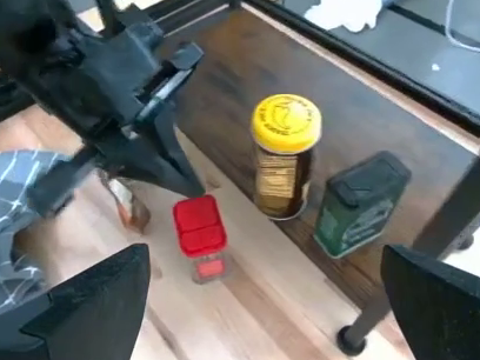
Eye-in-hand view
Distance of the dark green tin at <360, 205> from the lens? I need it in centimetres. 26.0cm
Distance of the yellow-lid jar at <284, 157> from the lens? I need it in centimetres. 28.2cm
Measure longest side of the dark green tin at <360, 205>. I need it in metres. 0.097m
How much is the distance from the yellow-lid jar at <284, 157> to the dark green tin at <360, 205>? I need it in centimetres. 6.4cm
